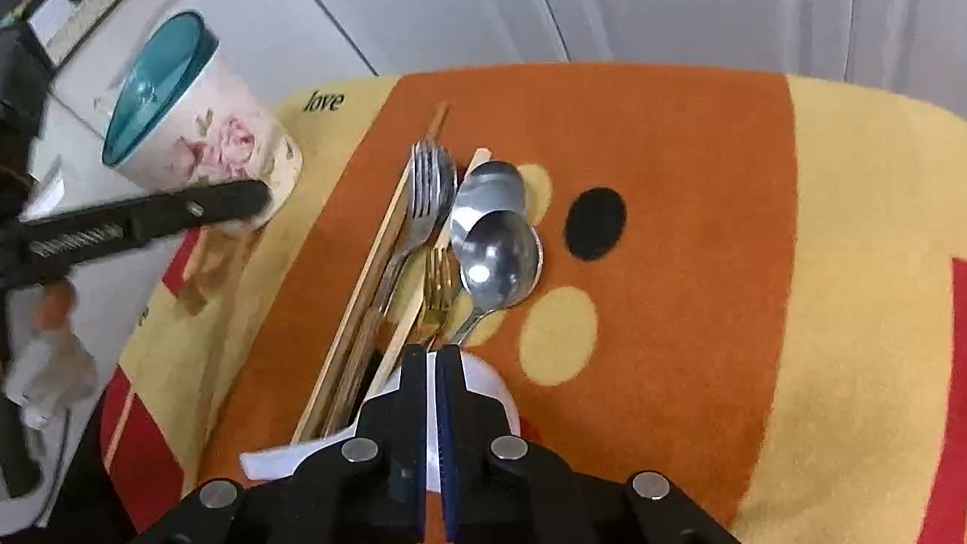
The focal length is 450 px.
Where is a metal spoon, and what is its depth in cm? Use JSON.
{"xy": [498, 255], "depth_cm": 17.9}
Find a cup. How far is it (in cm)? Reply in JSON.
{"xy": [189, 122], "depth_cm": 24.2}
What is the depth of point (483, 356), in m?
0.18
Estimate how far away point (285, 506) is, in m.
0.06
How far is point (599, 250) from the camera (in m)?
0.18
